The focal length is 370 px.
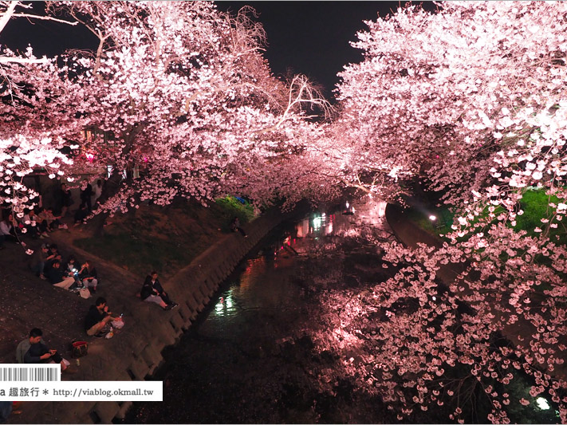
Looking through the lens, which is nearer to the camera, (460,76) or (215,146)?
(460,76)

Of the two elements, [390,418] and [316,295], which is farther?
[316,295]

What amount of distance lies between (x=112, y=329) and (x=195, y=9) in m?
13.4

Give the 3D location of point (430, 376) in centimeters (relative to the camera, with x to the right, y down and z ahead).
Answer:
(414, 463, 1033)

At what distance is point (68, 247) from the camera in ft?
51.4

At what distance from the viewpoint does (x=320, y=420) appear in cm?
926

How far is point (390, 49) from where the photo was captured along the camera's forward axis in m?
20.7

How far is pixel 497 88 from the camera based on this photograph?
10.9 metres

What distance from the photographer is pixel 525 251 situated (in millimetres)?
12922

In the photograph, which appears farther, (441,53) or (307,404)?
(441,53)

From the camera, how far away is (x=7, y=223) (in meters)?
13.9

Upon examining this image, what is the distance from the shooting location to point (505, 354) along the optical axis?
10382 millimetres

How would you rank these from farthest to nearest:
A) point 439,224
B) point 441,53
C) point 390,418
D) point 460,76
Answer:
point 439,224, point 441,53, point 460,76, point 390,418

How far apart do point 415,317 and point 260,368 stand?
18.8ft

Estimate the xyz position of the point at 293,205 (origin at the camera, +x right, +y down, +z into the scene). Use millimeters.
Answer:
(1043, -772, 39585)

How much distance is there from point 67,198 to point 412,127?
18466 mm

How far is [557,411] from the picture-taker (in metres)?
9.18

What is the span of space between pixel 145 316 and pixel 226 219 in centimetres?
1570

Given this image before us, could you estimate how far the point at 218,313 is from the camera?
16.1 metres

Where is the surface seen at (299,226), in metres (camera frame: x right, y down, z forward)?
(1.67, 1.49, 38.24)

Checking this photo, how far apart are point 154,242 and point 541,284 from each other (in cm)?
1639

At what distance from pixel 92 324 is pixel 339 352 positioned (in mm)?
7756

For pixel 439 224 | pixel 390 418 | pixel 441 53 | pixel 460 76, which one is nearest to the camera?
pixel 390 418
